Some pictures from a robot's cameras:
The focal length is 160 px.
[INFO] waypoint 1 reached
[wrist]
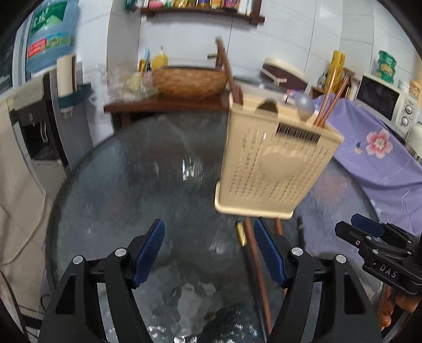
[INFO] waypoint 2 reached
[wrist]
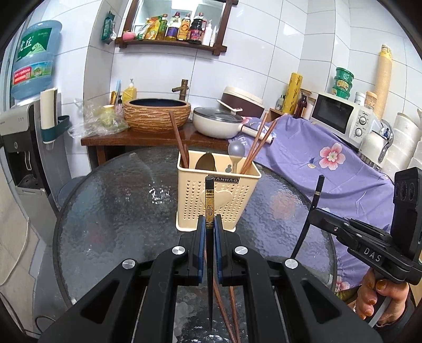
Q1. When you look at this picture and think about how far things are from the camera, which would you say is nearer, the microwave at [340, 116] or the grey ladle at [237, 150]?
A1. The grey ladle

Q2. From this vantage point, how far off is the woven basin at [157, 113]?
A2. 0.684 metres

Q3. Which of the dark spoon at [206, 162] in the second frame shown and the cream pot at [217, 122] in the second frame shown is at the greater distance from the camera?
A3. The cream pot

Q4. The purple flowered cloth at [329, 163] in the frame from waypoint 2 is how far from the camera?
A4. 0.682 metres

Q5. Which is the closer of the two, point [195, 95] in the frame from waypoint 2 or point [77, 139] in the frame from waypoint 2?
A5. Point [77, 139] in the frame from waypoint 2

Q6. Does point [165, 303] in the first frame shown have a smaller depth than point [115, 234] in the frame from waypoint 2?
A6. Yes

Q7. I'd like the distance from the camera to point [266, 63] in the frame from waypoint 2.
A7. 1.001 metres

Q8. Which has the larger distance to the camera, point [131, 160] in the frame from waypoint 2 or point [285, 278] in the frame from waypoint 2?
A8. Point [131, 160] in the frame from waypoint 2

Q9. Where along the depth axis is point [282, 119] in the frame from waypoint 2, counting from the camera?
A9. 1.044 metres

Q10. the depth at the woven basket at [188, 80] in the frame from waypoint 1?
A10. 0.579 metres

